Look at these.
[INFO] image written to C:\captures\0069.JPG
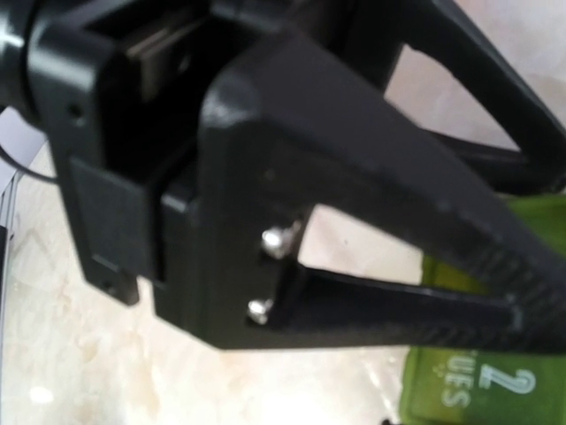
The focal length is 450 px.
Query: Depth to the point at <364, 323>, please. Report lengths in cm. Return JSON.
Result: {"result_cm": 8.4}
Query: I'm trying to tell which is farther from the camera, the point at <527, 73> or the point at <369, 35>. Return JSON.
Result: {"result": "point at <527, 73>"}
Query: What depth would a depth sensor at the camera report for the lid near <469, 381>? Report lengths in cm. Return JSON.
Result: {"result_cm": 9.1}
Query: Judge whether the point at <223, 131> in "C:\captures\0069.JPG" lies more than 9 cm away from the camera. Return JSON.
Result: {"result": false}
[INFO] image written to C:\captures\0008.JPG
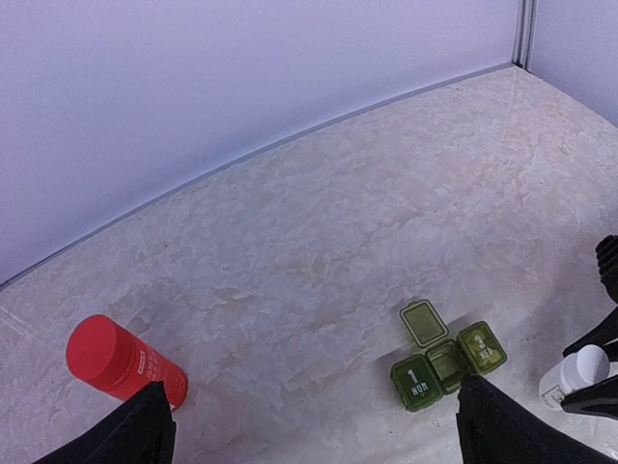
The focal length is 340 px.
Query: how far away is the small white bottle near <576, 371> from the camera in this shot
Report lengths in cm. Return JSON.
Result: {"result_cm": 15.6}
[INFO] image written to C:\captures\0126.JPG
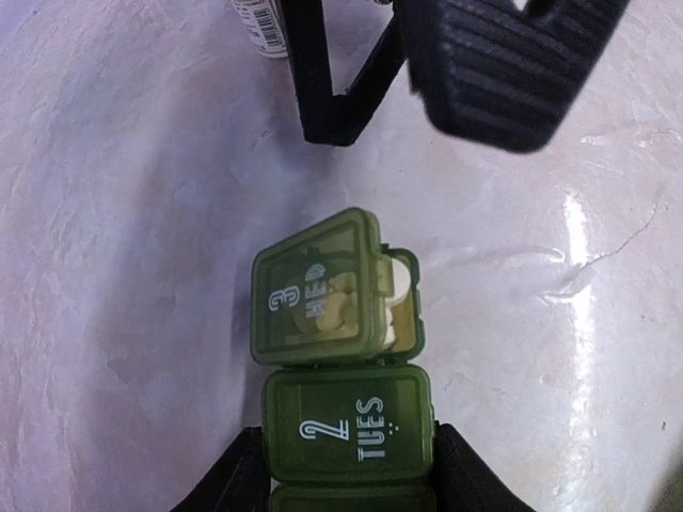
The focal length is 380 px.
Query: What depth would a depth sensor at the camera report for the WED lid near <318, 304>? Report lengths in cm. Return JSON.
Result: {"result_cm": 8.2}
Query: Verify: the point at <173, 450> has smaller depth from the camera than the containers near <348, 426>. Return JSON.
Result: {"result": false}
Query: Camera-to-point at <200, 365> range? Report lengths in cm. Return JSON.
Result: {"result_cm": 11.6}
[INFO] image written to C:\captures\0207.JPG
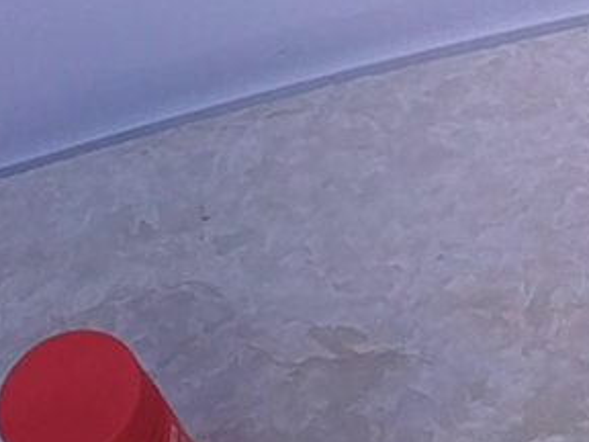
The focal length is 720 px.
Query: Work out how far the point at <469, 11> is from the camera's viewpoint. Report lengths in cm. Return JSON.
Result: {"result_cm": 51.2}
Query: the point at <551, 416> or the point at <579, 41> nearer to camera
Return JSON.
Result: {"result": "point at <551, 416>"}
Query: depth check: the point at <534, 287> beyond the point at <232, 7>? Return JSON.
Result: {"result": false}
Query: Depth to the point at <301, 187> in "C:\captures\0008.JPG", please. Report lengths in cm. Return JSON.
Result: {"result_cm": 41.8}
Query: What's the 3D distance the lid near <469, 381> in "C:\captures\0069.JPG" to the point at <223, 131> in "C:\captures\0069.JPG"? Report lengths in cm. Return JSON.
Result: {"result_cm": 7.8}
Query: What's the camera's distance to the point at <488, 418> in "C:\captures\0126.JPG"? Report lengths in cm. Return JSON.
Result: {"result_cm": 9.8}
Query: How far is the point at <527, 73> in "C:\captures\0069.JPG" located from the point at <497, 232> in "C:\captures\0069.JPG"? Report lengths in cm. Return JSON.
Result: {"result_cm": 10.6}
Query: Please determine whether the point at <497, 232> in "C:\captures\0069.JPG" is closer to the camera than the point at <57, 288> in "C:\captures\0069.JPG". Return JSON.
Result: {"result": true}
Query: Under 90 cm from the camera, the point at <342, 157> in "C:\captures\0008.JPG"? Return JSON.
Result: {"result": true}
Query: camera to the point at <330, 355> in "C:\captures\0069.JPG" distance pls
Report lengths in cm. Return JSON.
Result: {"result_cm": 14.5}
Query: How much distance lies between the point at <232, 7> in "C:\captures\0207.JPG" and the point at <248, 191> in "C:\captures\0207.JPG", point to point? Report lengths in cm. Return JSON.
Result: {"result_cm": 13.8}
